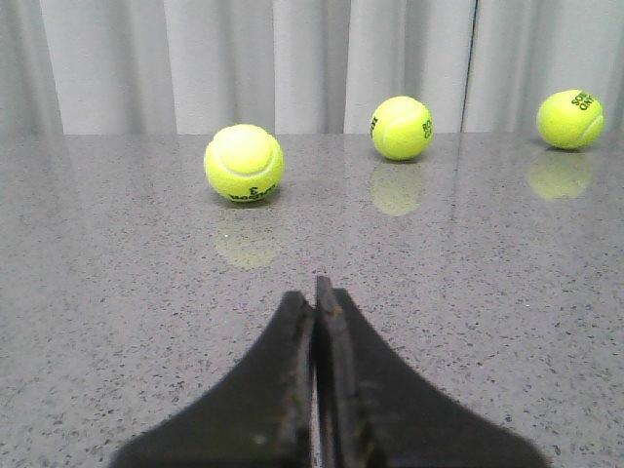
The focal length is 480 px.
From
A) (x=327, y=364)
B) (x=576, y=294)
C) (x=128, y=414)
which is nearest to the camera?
(x=327, y=364)

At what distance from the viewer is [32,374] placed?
0.224 meters

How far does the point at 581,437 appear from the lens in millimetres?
187

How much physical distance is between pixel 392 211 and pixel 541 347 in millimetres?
181

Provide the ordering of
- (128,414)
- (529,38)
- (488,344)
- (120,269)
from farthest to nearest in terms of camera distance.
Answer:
(529,38), (120,269), (488,344), (128,414)

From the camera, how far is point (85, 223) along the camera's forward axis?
37.9 centimetres

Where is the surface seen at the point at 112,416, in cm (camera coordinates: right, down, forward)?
(-8.3, 8.5, 20.0)

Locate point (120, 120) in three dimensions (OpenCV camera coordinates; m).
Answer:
(-0.262, -0.125, 0.655)

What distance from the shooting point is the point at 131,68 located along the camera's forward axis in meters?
0.635

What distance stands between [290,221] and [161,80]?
1.189 feet

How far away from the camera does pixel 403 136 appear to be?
49.7 cm

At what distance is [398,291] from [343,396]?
8.30 inches

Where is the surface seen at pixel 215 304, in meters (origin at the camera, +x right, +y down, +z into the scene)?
(-0.055, 0.053, 0.274)

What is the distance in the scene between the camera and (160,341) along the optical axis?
0.245 metres

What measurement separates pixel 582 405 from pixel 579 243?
167mm

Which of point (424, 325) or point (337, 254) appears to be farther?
point (337, 254)

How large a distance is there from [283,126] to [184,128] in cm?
13.4

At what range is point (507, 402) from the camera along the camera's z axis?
205mm

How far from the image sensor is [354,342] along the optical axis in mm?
90

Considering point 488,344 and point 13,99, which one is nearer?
point 488,344

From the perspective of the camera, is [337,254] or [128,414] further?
[337,254]

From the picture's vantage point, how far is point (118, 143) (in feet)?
1.992

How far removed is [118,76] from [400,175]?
402 mm
